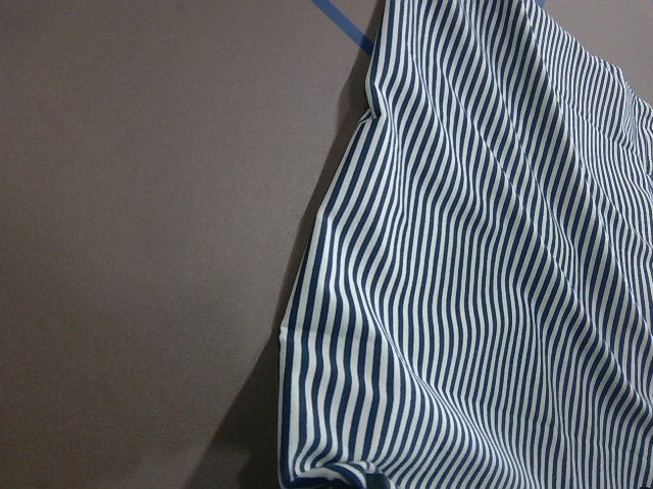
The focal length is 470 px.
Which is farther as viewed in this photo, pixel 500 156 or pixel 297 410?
pixel 500 156

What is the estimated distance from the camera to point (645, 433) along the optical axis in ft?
1.025

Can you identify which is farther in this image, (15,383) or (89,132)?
(89,132)

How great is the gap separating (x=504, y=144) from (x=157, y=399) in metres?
0.261

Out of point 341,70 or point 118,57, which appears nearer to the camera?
point 118,57

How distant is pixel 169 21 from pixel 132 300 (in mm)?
121

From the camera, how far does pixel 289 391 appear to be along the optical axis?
0.187 meters

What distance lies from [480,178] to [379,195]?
8.4 centimetres

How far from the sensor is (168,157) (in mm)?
189

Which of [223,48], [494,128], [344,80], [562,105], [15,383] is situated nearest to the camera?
[15,383]

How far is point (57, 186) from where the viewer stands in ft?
0.543

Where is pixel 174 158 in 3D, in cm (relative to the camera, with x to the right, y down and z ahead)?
(-6.1, -3.6, 19.1)

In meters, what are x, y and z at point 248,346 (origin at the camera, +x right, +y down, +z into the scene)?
(-0.031, 0.040, 0.189)

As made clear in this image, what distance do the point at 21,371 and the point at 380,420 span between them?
13.3cm

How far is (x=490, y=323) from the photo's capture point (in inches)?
10.48

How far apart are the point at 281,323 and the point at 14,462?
100mm

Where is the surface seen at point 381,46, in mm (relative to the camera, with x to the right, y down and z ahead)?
(31, -114, 269)

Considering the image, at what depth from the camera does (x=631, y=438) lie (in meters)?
0.307

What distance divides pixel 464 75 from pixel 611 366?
0.688ft

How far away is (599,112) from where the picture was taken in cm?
40.1

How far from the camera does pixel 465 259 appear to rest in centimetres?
26.7

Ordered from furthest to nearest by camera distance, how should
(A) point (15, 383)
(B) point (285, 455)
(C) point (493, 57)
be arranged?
(C) point (493, 57)
(B) point (285, 455)
(A) point (15, 383)

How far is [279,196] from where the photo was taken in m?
0.213
